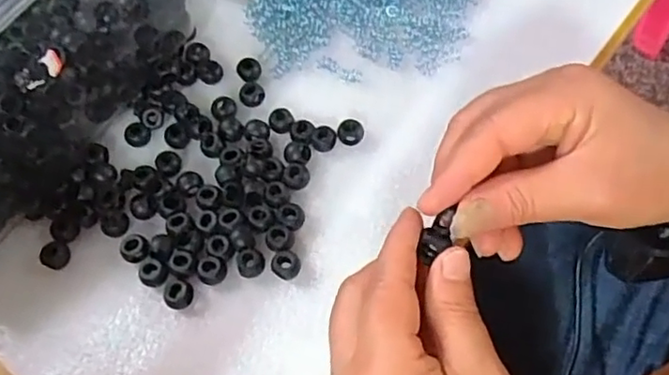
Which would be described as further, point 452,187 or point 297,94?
point 297,94

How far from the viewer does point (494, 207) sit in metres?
0.270

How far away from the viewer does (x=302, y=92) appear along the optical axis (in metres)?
0.440

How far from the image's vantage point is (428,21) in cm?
45.6

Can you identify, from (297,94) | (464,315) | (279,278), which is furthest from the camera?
(297,94)

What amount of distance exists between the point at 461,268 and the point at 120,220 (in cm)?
23.4

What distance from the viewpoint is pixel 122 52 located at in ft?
1.341

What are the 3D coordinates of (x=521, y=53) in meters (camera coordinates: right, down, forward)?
(0.137, -0.098, 0.452)

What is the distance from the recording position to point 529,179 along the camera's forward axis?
10.50 inches

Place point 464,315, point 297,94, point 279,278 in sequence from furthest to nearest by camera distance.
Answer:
point 297,94 → point 279,278 → point 464,315

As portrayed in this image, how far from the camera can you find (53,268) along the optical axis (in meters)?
0.394

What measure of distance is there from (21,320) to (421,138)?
28.1 cm

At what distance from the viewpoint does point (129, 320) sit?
1.229ft

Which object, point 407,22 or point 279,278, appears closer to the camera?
point 279,278

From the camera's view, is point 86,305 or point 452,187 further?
point 86,305

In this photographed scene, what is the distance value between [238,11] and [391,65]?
131 mm

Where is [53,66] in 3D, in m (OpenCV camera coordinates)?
(-0.163, -0.070, 0.357)

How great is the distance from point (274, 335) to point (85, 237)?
5.62 inches

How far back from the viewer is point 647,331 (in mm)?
404

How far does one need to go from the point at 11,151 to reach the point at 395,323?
0.262m

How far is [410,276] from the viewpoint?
261 mm

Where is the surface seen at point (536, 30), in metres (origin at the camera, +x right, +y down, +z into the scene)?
(0.150, -0.117, 0.459)

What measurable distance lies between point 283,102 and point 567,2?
0.757ft
